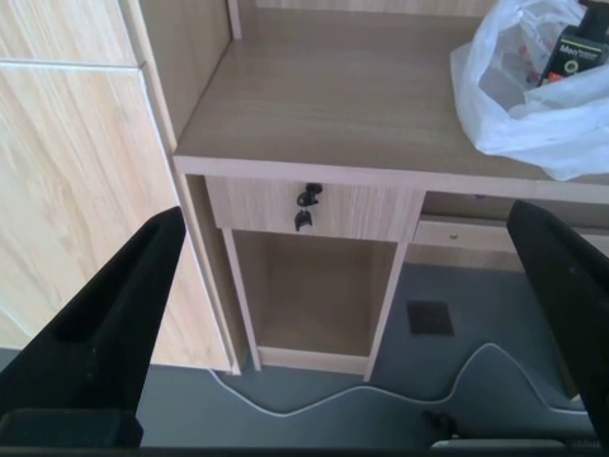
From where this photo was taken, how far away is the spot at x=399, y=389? Roughly 99.3 cm
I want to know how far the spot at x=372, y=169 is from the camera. Roughly 49.4 cm
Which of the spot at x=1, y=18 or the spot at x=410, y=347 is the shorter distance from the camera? The spot at x=1, y=18
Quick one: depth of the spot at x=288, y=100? Roughly 58.9 cm
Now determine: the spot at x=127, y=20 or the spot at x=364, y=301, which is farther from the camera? The spot at x=364, y=301
